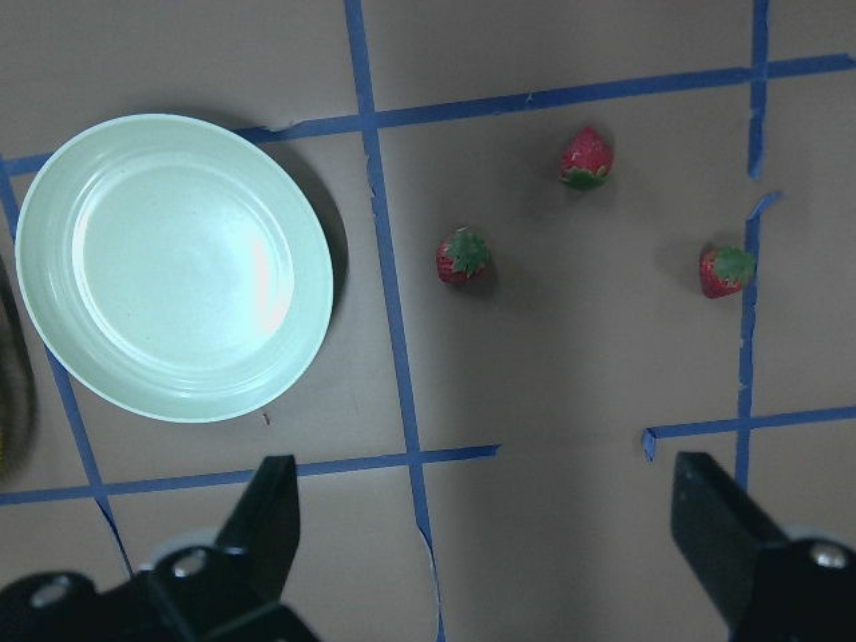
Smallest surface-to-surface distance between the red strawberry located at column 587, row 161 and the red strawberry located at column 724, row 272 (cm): 8 centimetres
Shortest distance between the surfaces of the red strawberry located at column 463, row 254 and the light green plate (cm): 7 centimetres
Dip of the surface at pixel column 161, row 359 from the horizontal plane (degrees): 10 degrees
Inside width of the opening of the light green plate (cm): 19 centimetres
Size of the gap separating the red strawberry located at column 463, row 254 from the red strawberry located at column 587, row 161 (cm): 6 centimetres
